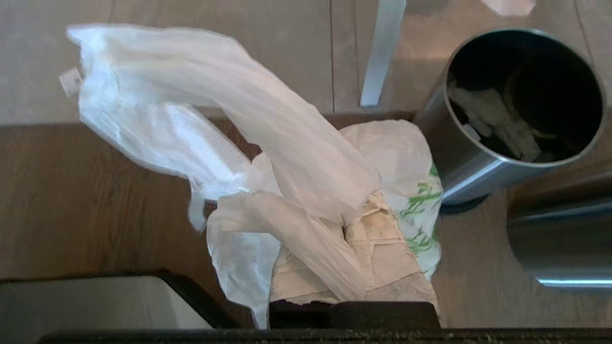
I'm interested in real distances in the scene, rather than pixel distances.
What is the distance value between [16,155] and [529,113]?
1104mm

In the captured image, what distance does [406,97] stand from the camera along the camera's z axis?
72.8 cm

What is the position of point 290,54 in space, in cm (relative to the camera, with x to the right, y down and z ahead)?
(-4.5, -30.2, 78.2)

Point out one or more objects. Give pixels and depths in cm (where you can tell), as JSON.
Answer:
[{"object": "steel bin", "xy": [478, 162], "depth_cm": 40.5}, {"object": "trash bag", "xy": [287, 157]}]

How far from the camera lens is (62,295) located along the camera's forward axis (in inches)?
15.65

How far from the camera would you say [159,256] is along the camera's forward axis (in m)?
0.658

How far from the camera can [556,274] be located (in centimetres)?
56.1

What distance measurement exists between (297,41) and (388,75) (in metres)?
0.250

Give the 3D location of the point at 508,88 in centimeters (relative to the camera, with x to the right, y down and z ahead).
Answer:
(33.1, -14.2, 50.9)

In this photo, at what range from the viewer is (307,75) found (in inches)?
29.92

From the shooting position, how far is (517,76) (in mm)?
487

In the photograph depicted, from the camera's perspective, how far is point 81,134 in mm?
756

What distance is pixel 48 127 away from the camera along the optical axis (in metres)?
0.767

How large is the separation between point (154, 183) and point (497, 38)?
27.97 inches

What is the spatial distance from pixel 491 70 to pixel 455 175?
0.181 m

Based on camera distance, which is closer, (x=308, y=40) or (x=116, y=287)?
(x=116, y=287)

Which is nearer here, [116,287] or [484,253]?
[116,287]

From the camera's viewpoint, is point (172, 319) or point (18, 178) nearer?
point (172, 319)
